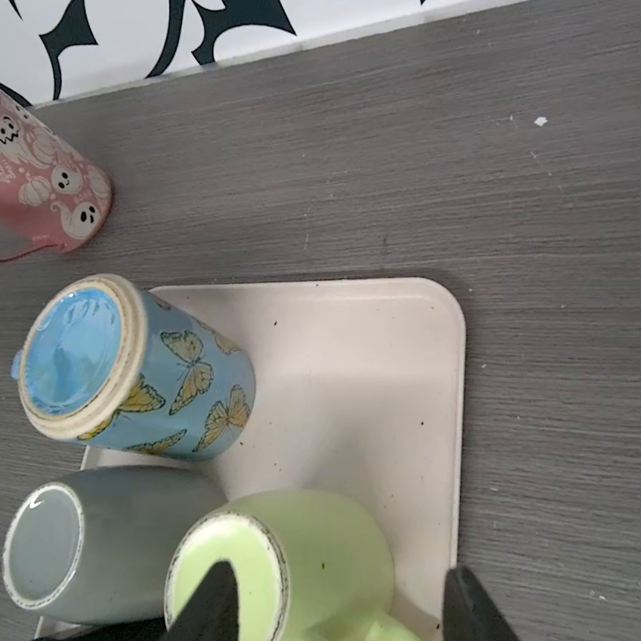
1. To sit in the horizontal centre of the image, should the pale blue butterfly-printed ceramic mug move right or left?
Right
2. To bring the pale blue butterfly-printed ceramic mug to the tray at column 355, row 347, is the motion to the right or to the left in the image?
Right
